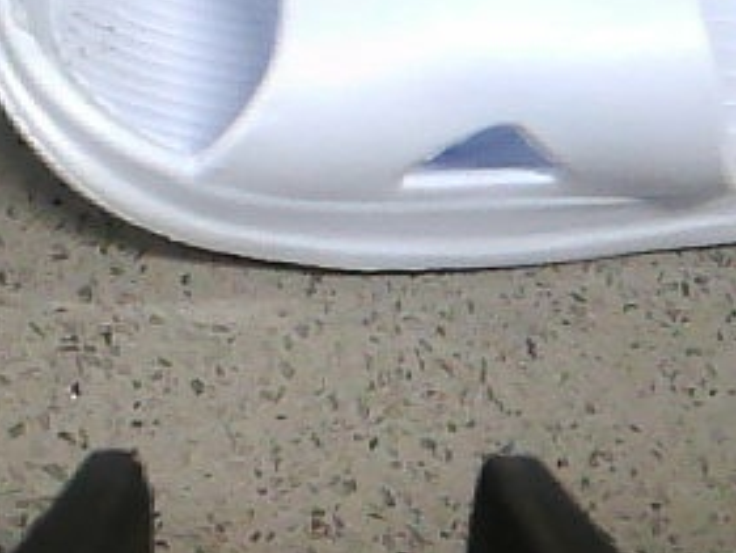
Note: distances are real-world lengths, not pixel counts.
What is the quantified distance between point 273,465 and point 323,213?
0.04m

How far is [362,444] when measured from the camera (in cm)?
23.4

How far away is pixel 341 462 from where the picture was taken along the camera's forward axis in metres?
0.23

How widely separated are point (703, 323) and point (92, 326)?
0.13 meters

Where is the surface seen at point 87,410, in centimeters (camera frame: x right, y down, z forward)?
(-4.7, 2.2, 21.7)

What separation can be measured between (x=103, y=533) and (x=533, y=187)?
0.511 ft

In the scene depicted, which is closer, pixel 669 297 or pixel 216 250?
pixel 216 250

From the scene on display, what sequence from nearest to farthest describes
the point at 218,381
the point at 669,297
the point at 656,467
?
1. the point at 218,381
2. the point at 656,467
3. the point at 669,297

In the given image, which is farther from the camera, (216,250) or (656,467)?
(656,467)

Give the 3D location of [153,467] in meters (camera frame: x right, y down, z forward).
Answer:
(-0.018, 0.016, 0.106)

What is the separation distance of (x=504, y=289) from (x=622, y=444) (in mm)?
37

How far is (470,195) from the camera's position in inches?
9.27

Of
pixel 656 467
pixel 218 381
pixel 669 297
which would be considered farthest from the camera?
pixel 669 297

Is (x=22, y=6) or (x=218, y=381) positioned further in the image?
(x=218, y=381)

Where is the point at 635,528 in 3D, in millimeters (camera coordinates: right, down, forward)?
(50, 46, 248)

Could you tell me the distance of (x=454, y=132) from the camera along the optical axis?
8.74 inches

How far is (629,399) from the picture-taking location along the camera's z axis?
10.25 inches

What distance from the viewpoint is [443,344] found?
0.25 metres

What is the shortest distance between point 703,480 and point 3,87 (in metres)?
0.15

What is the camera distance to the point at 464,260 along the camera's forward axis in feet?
0.82

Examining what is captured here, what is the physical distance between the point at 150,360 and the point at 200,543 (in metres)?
0.03

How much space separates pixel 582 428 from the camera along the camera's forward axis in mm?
254

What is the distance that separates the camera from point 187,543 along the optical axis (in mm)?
213
